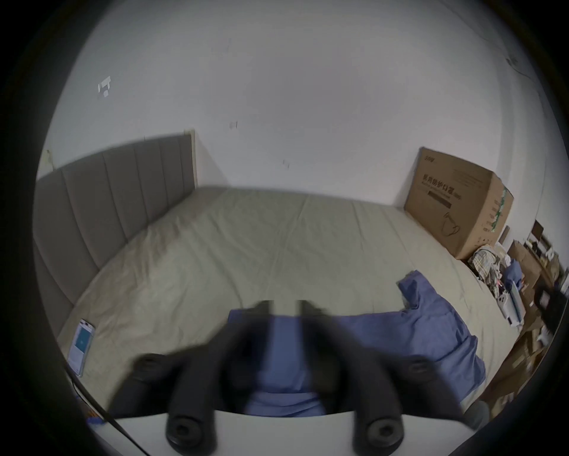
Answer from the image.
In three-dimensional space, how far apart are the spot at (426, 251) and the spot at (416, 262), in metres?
0.171m
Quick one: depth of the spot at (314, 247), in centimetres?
55.5cm
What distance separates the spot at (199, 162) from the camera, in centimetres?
95.9cm
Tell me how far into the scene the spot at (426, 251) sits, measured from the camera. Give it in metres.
0.598m
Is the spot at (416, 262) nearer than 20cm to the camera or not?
no
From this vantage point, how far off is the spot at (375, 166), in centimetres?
95.8cm
